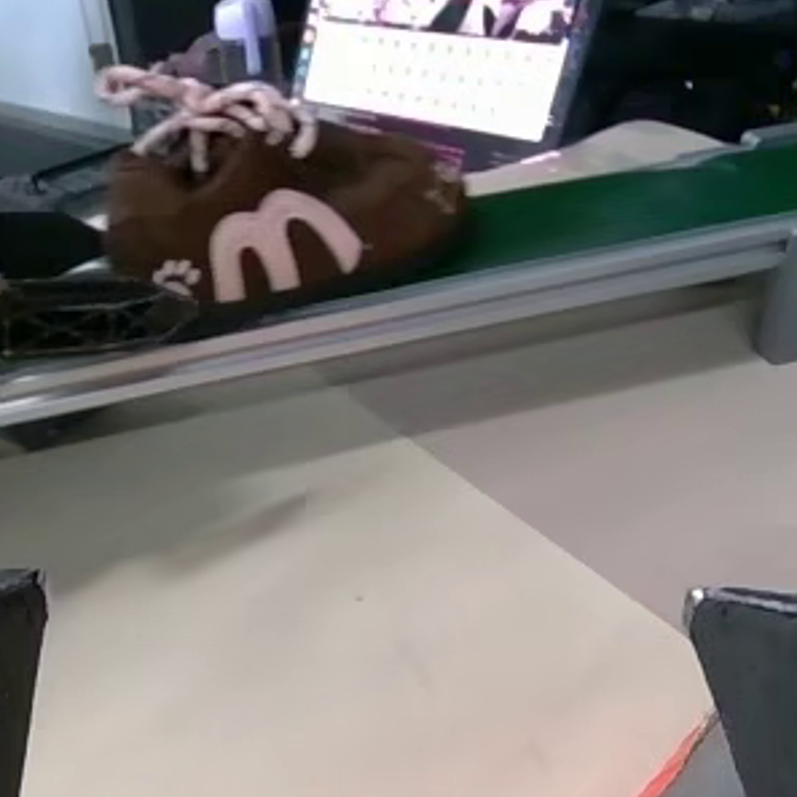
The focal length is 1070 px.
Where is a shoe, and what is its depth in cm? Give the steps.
Position in the image: (248, 207)
Edges: (110, 188), (458, 234)
Span in pixels = sqrt((458 - 110)^2 + (234 - 188)^2) = 351 px
Actual span ≈ 14.4 cm
Depth = focal length * actual span / span in pixels = 1070 * 14.4 / 351 = 43.9 cm
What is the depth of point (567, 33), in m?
0.745
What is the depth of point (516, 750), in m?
0.337
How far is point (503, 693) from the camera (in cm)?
35.7
